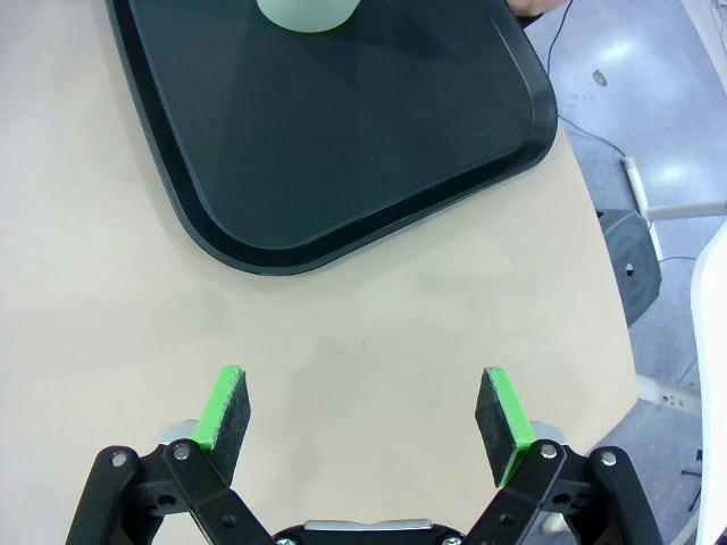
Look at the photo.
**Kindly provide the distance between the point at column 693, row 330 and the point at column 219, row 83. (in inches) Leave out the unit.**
85.1

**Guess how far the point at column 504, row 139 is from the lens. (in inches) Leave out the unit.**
10.4

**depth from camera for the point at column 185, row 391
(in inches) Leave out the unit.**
8.5

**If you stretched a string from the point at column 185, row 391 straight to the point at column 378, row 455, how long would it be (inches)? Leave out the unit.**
5.0

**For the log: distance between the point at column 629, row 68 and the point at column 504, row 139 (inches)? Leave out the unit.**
73.6

